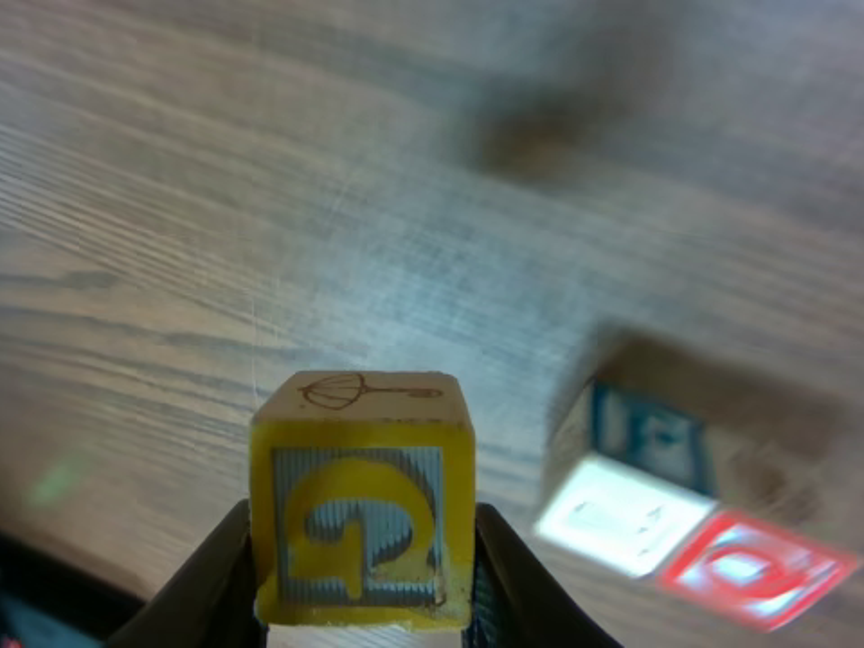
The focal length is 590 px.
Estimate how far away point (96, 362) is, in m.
0.218
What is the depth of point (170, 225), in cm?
17.4
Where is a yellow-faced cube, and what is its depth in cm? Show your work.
Pixel: (360, 434)
Opposite edges: (251, 501), (474, 501)
Size in pixels = 474 - 251 = 223 px
Actual size ~ 3.0 cm
Distance from the camera = focal length * actual size / size in pixels = 590 * 3.0 / 223 = 7.9 cm
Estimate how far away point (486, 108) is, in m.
0.129
